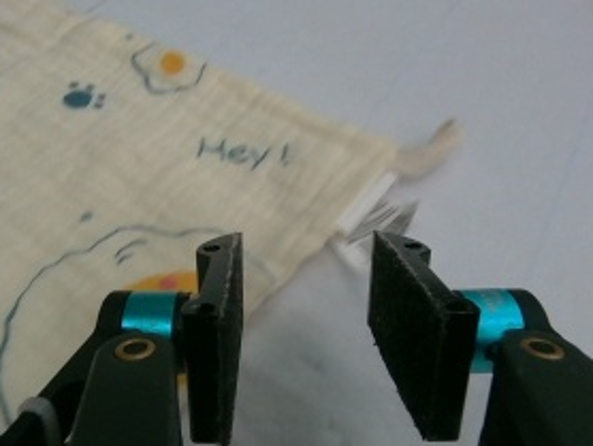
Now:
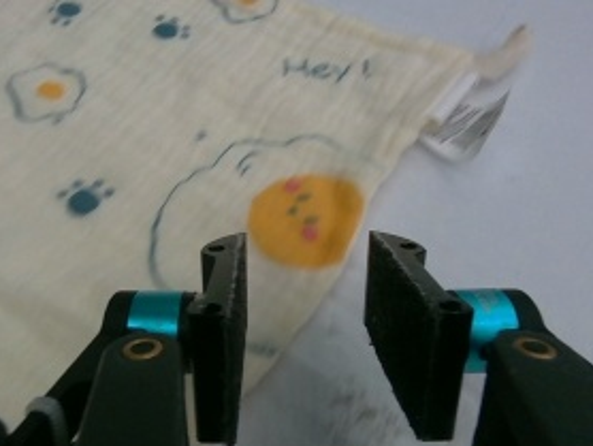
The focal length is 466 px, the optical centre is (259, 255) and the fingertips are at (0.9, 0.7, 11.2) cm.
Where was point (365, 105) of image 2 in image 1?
[278, 198]
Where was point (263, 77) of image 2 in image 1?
[173, 157]
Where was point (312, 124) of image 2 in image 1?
[215, 215]
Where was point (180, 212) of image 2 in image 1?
[39, 302]
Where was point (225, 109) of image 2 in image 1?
[122, 190]
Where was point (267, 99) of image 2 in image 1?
[173, 182]
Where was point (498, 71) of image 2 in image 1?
[420, 169]
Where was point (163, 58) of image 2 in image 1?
[67, 129]
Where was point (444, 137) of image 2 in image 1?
[354, 238]
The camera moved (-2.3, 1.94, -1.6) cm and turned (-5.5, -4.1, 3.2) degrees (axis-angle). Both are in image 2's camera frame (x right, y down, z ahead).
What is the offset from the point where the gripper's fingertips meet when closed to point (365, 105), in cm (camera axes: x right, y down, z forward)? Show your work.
In image 1: (278, 198)
Lens distortion: small
Without the rotation = (278, 198) rotated by (5.5, 4.1, -3.2) degrees = (308, 150)
Disparity in x = 308 - 365 = -57 px
Pixels from centre = 308 - 259 = 49 px
Depth = (focal length · move right - pixels from centre · move ahead) / disparity = (466 · (-2.3) - 49 · (-1.6)) / (-57) = (-1071.8 - (-78.4)) / (-57) = -993.4 / (-57) = 17.4 cm
Right of the camera = (x - centre x) · depth / focal length = (365 - 259) · 17.4 / 466 = 4.0 cm
Down from the camera = (y - centre y) · depth / focal length = (105 - 255) · 17.4 / 466 = -5.6 cm
Offset = (right, down, depth) - fingertips = (4.0, -5.6, 17.4) - (0.9, 0.7, 11.2) = (3.1, -6.3, 6.2) cm
Would closing now pinch that exact spot? no
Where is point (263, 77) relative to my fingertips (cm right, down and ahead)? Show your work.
In image 1: (173, 157)
Lens distortion: small
Without the rotation = (173, 157) rotated by (5.5, 4.1, -3.2) degrees = (199, 115)
Disparity in x = 199 - 263 = -64 px
Pixels from centre = 199 - 259 = -60 px
Depth = (focal length · move right - pixels from centre · move ahead) / disparity = (466 · (-2.3) - (-60) · (-1.6)) / (-64) = (-1071.8 - 96) / (-64) = -1167.8 / (-64) = 18.2 cm
Right of the camera = (x - centre x) · depth / focal length = (263 - 259) · 18.2 / 466 = 0.2 cm
Down from the camera = (y - centre y) · depth / focal length = (77 - 255) · 18.2 / 466 = -7.0 cm
Offset = (right, down, depth) - fingertips = (0.2, -7.0, 18.2) - (0.9, 0.7, 11.2) = (-0.7, -7.7, 7.0) cm
Would closing now pinch that exact spot? no
